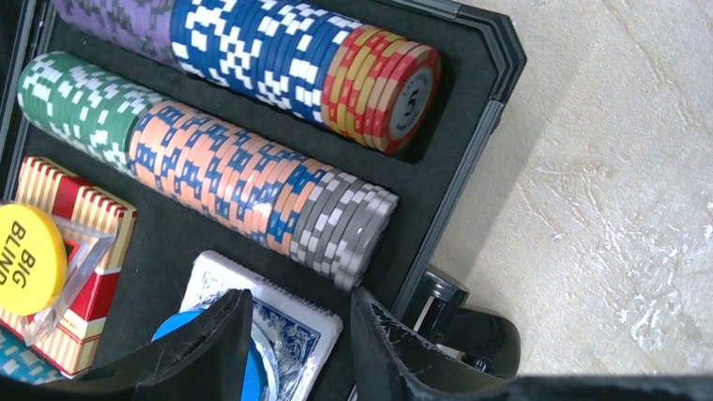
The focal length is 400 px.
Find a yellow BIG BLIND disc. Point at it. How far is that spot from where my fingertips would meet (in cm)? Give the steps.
Where the fingertips would meet: at (300, 297), depth ≈ 14.8 cm
Yellow BIG BLIND disc: at (21, 249), depth ≈ 17.5 cm
Forward = object depth - fingertip depth = 17.5 - 14.8 = 2.7 cm
Right of the fingertips ≈ -12.4 cm
Down from the fingertips ≈ -1.6 cm
Straight-line distance = √(forward² + right² + down²) = √(2.7² + (-12.4)² + (-1.6)²) = 12.8 cm
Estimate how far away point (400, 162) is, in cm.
14.6
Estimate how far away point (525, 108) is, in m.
0.178
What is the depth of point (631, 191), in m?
0.168
